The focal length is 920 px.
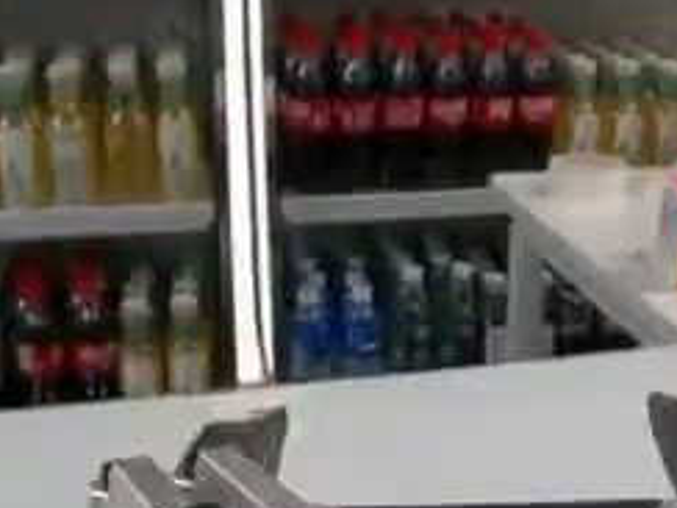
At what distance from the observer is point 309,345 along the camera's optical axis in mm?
1418

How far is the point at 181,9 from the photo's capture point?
5.379 ft

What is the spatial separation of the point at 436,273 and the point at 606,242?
20.03 inches

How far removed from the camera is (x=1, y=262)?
4.989ft

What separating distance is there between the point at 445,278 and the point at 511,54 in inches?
14.32

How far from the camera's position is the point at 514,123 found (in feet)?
4.590

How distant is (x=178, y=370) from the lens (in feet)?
4.646

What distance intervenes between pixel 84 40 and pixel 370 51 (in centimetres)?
54.0

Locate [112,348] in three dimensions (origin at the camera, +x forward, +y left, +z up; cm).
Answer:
(139.3, 32.3, -13.6)

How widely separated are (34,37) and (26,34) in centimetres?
1.3

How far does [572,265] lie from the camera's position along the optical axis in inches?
37.16

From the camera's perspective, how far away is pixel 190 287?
56.87 inches

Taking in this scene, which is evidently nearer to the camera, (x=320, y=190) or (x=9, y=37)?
(x=320, y=190)

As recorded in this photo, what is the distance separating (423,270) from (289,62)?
387mm

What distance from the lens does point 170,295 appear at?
1.462 m

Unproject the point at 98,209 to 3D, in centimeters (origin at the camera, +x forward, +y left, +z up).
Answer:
(131.9, 32.6, 6.2)

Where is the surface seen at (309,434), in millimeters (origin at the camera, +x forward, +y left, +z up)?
(581, 16, -112)

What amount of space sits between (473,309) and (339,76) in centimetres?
42.4

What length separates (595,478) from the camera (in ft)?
1.712
